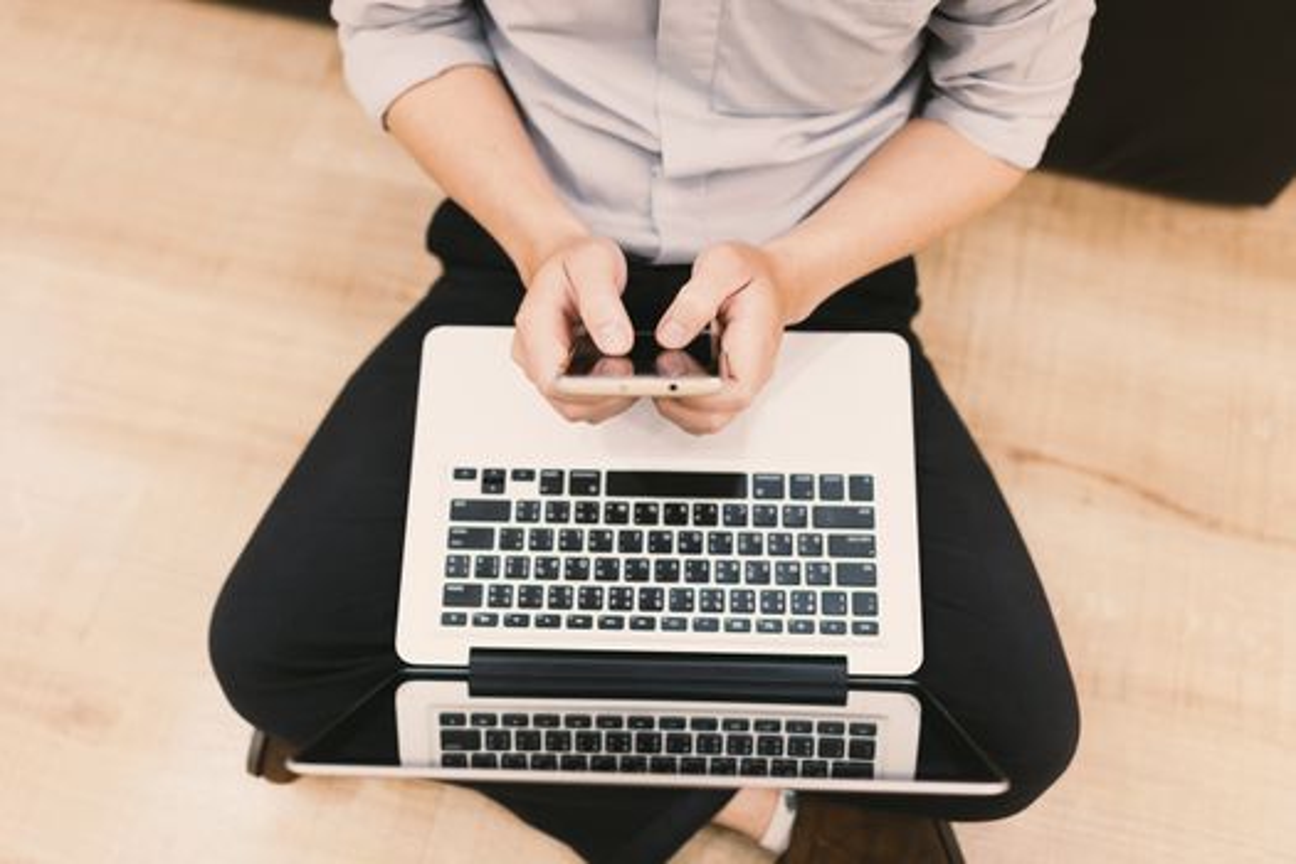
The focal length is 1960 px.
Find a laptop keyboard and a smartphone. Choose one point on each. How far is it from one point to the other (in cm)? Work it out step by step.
Laptop keyboard: pixel (660, 551), depth: about 113.1 cm
Smartphone: pixel (643, 369), depth: about 112.3 cm
Offset in the image plane: about 10.6 cm
Depth offset = 113.1 - 112.3 = 0.8 cm
Distance = sqrt(offset in the image plane^2 + depth offset^2) = sqrt(10.6^2 + 0.8^2) = 10.6 cm
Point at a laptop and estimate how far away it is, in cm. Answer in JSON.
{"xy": [662, 588], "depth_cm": 112.6}
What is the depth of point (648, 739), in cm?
116.3
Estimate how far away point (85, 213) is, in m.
1.520
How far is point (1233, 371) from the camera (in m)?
1.471
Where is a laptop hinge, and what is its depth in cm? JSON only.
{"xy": [657, 675], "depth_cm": 112.4}
